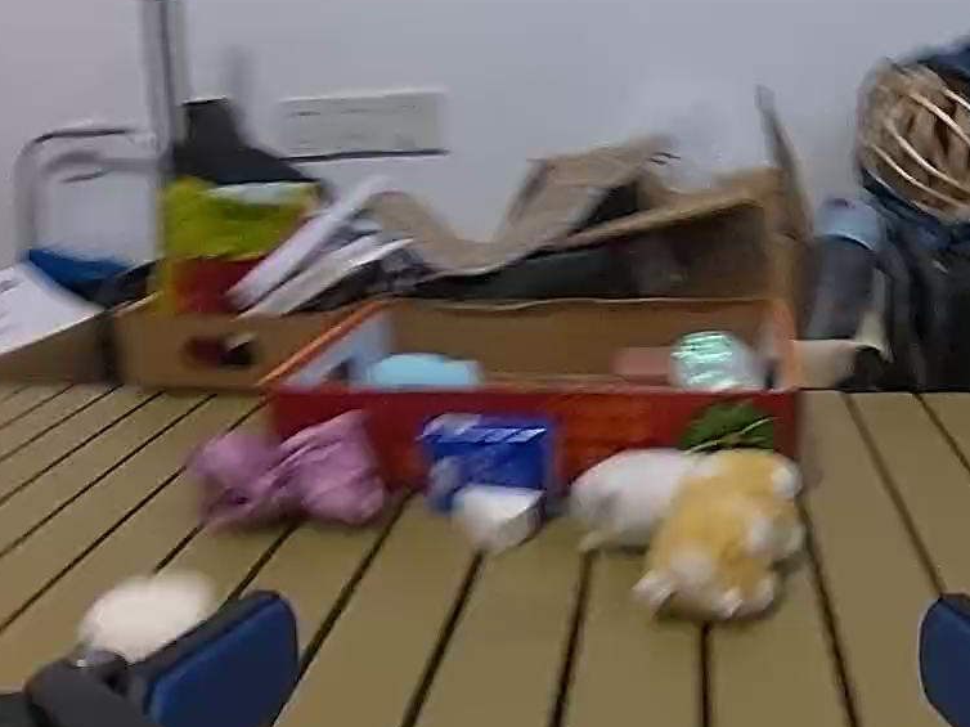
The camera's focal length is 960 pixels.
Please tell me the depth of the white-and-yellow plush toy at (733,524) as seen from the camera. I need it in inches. 16.7 inches.
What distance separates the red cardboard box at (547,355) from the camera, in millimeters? 780 millimeters.
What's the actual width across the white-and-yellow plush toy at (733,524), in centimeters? 6.0 centimeters.
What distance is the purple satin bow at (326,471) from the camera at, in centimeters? 52.6 centimeters.
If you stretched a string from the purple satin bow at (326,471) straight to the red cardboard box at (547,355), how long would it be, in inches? 11.2 inches.
